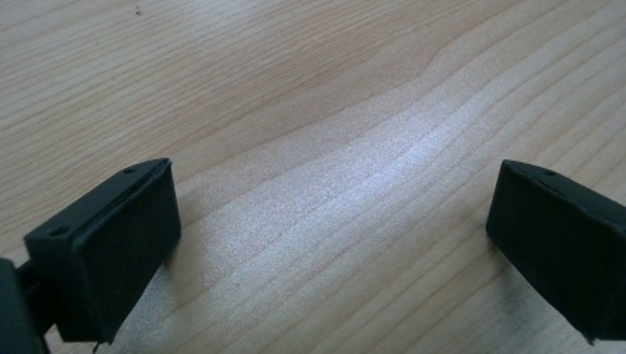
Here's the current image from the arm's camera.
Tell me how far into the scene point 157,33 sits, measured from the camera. roughly 129 millimeters
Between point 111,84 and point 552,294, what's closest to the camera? point 552,294
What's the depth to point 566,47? roughly 131 millimeters
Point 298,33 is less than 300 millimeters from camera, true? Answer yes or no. yes
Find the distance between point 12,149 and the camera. roughly 109 millimeters
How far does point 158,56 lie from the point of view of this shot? roughly 125 millimeters
